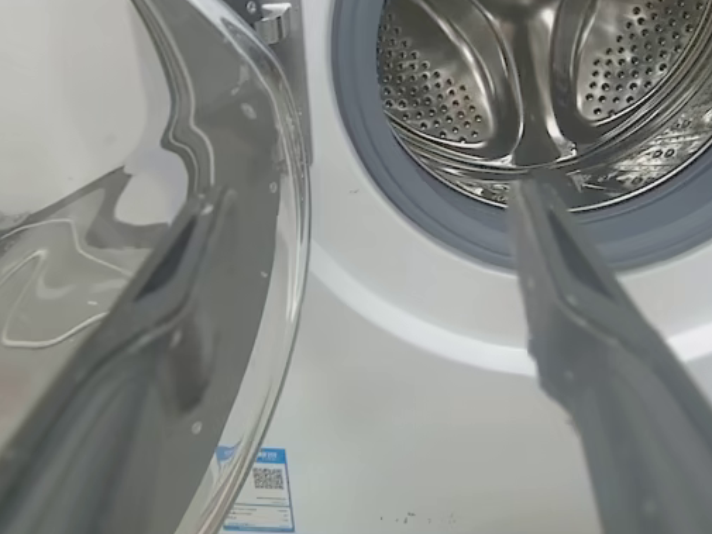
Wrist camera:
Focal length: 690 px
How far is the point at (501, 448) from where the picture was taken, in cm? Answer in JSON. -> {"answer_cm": 60.3}
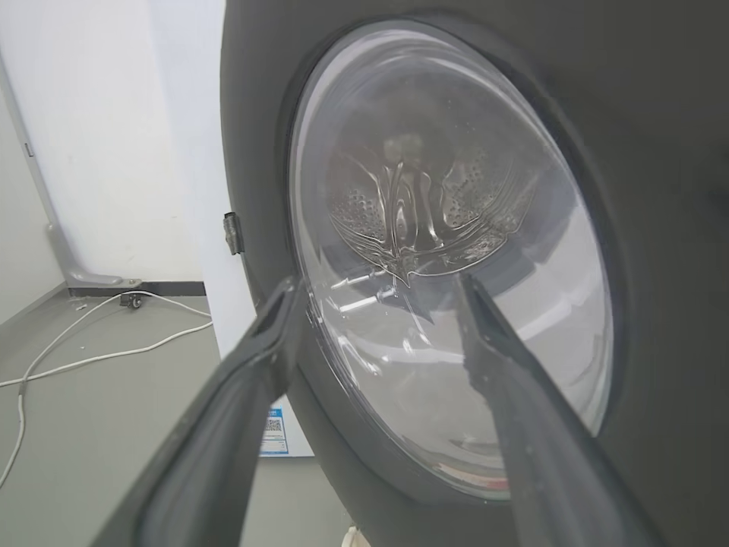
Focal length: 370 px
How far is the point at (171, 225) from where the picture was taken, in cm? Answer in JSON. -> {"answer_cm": 107.6}
